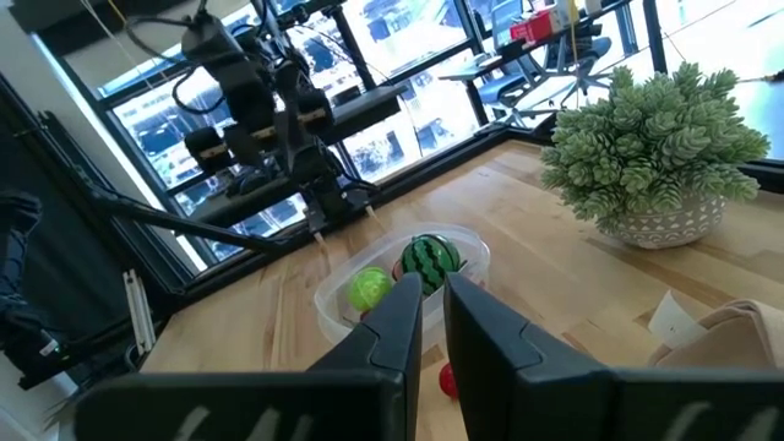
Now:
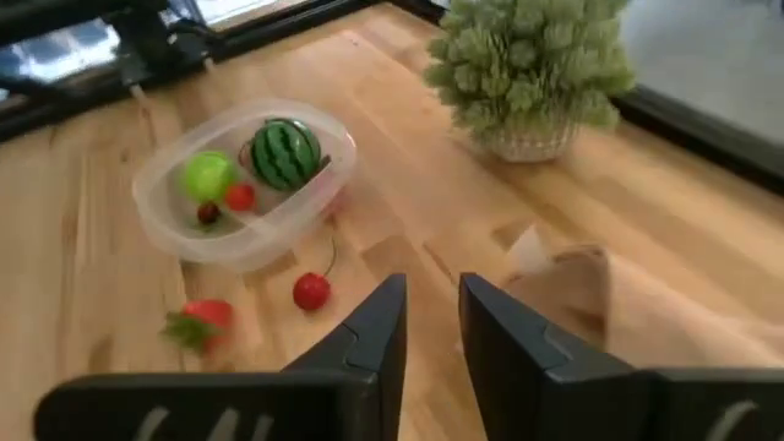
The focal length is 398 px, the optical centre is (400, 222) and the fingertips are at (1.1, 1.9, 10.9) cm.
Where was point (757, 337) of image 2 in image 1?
out of view
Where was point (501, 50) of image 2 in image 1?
[607, 145]
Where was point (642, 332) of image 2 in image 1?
out of view
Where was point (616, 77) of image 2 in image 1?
[739, 148]
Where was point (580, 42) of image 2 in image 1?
[684, 124]
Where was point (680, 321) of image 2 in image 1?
out of view
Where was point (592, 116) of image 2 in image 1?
[721, 187]
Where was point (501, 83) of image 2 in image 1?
[613, 172]
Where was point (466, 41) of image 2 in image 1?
[572, 144]
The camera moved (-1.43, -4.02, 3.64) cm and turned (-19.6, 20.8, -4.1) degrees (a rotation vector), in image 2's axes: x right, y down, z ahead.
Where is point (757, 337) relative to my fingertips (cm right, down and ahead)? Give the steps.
Match in image 1: out of view, so can't triangulate
Depth ≈ 22.0 cm
Right of the camera ≈ 20.0 cm
Down from the camera ≈ 6.4 cm
From the fingertips = (right, down, depth) - fingertips = (20.0, 6.4, 22.0) - (1.1, 1.9, 10.9) = (18.9, 4.5, 11.1) cm
Between the fingers? no
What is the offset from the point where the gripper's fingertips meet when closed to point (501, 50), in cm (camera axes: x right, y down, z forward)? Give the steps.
Match in image 1: (607, 145)
Lens distortion: small
Corrected for the turn = (607, 145) rotated by (19.6, -20.8, 4.1) degrees = (469, 17)
Shift in y = 17 - 50 = -33 px
Pixels from centre = 17 - 222 = -205 px
Depth = (focal length · move down - pixels from centre · move ahead) / shift = (398 · (-4.02) - (-205) · 3.64) / (-33) = (-1599.96 - (-746.2)) / (-33) = -853.76 / (-33) = 25.9 cm
Right of the camera ≈ 6.7 cm
Down from the camera ≈ -11.3 cm
From the fingertips = (right, down, depth) - fingertips = (6.7, -11.3, 25.9) - (1.1, 1.9, 10.9) = (5.6, -13.2, 15.0) cm
Between the fingers? no
